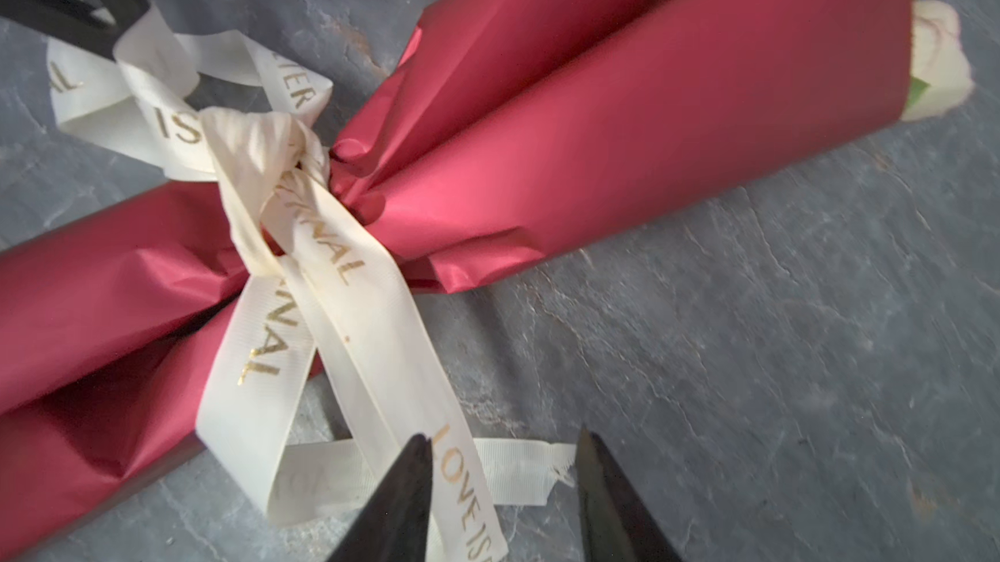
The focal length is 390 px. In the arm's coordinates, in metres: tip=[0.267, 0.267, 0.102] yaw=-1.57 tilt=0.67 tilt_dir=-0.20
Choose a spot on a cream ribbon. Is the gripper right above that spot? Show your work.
Cream ribbon: pixel (262, 148)
Where the gripper would land: (469, 386)
Gap right in the picture: about -0.071 m
Gap up in the picture: about 0.079 m
Picture right, in the arm's axes = (cos(yaw), sin(yaw)) = (cos(-1.57), sin(-1.57)) = (0.001, -1.000)
Picture up, in the arm's axes = (-sin(yaw), cos(yaw)) = (1.000, 0.001)
Move = gap right * picture right + gap up * picture up = -0.071 * (0.001, -1.000) + 0.079 * (1.000, 0.001) = (0.079, 0.071) m
New position = tip + move = (0.267, 0.267) + (0.079, 0.071) = (0.346, 0.338) m
Length of the move = sqrt(0.079^2 + 0.071^2) = 0.106 m
Lined up (within 0.02 m)? 0.106 >= 0.02, so no
